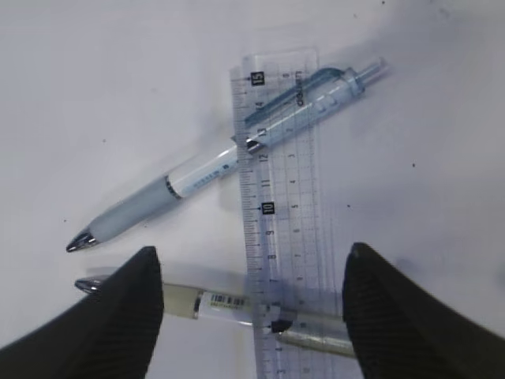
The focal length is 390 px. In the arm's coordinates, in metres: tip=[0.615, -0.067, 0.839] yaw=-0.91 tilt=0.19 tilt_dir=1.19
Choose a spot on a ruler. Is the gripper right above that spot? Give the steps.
Ruler: pixel (279, 183)
Spot straight below the gripper: (258, 207)
Offset right in the image ≈ 0.009 m
Offset up in the image ≈ 0.010 m
Image right, in the arm's axes = (cos(yaw), sin(yaw)) = (cos(-0.91), sin(-0.91)) = (0.614, -0.790)
Image up, in the arm's axes = (-sin(yaw), cos(yaw)) = (0.790, 0.614)
Move = offset right × image right + offset up × image up = 0.009 × (0.614, -0.790) + 0.010 × (0.790, 0.614) = (0.013, -0.001) m
Goal = tip + move = (0.615, -0.067) + (0.013, -0.001) = (0.628, -0.068) m
Length of the move = √(0.013² + (-0.001)²) = 0.013 m
Lined up (within 0.02 m)? 0.013 < 0.02, so yes
